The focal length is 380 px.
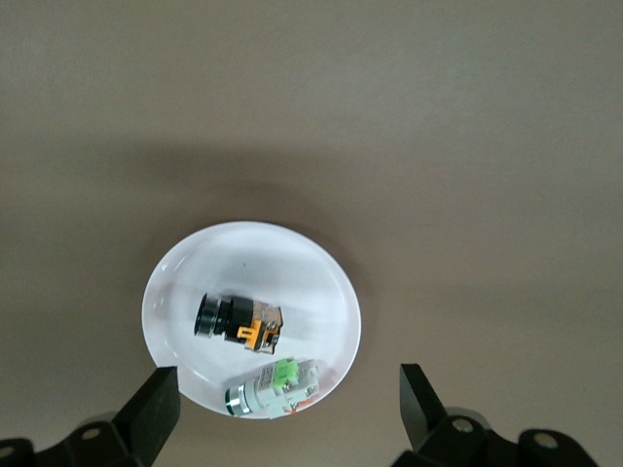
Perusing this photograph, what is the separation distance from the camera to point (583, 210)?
0.302m

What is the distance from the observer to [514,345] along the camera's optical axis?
335mm

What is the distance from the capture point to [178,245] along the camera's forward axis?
0.978ft

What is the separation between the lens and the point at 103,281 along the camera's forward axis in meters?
0.326

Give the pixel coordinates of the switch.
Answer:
[277,387]

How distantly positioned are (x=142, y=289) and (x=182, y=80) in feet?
0.584

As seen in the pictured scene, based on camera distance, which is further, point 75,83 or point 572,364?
point 572,364

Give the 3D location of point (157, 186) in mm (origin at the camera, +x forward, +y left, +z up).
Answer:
(303, 126, 39)

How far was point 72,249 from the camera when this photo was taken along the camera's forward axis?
12.53 inches

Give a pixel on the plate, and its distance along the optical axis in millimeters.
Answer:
(292,268), 316 millimeters

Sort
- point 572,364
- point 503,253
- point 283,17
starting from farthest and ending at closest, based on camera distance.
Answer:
point 572,364 → point 503,253 → point 283,17

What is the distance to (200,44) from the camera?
0.899 ft

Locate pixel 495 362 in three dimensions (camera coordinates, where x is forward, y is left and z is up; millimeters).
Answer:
(340, -166, -116)

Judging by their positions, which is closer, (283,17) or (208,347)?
(283,17)

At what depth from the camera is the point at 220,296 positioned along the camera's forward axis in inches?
12.79

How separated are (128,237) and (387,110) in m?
0.235

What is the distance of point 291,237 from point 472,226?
0.148 meters

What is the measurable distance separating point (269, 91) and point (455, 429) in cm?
25.2

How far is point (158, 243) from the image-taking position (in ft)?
1.037
